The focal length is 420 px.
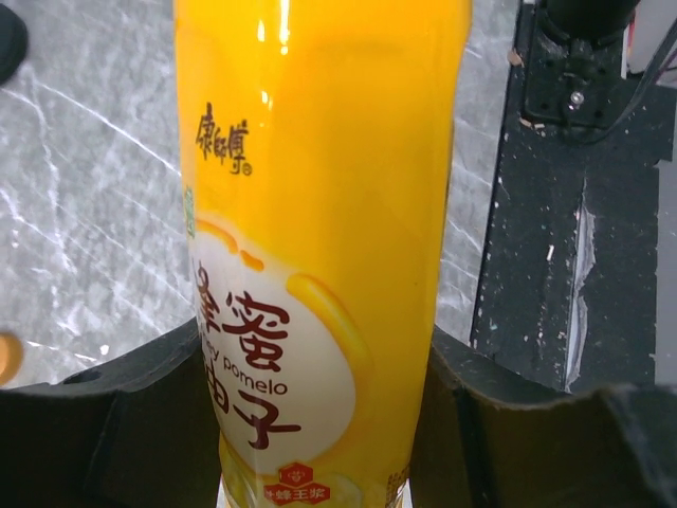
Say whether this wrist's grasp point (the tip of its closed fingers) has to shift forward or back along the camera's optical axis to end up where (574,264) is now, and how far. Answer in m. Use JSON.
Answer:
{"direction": "forward", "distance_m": 0.142}

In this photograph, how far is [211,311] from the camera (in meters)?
0.075

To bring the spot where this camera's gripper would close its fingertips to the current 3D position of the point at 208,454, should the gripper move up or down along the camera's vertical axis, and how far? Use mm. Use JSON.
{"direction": "down", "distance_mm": 32}

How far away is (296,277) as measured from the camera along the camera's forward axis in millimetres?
64

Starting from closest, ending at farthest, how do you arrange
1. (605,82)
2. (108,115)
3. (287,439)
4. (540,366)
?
(287,439) < (540,366) < (605,82) < (108,115)

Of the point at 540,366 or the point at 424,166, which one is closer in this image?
the point at 424,166

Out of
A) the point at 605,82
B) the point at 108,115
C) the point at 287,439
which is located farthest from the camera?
the point at 108,115

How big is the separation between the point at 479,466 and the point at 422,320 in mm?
25

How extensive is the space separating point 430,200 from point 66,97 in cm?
41.8

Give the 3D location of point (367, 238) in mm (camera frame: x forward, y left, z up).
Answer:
(63, -5, 3)

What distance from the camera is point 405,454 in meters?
0.095

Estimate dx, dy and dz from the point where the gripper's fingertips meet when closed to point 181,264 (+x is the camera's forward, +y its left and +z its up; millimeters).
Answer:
(166, 113, 12)

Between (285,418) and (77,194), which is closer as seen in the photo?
(285,418)

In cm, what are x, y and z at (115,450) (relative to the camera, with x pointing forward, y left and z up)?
(6.2, 3.3, -2.9)

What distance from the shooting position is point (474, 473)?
2.57 inches

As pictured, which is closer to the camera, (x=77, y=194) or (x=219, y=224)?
(x=219, y=224)

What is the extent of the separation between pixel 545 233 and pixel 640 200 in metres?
0.074

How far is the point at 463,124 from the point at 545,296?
0.484 ft

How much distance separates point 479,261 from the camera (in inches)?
11.79

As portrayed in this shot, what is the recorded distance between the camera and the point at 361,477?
8.8 centimetres

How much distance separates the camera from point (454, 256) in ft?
0.991

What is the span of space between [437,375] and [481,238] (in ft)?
0.779

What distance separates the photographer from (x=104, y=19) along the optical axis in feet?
1.275

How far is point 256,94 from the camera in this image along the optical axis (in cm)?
5.5

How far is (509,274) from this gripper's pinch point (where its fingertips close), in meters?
0.194

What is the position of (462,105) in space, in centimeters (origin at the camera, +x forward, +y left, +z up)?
(33.5, -10.2, 12.3)

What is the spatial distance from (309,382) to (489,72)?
349 millimetres
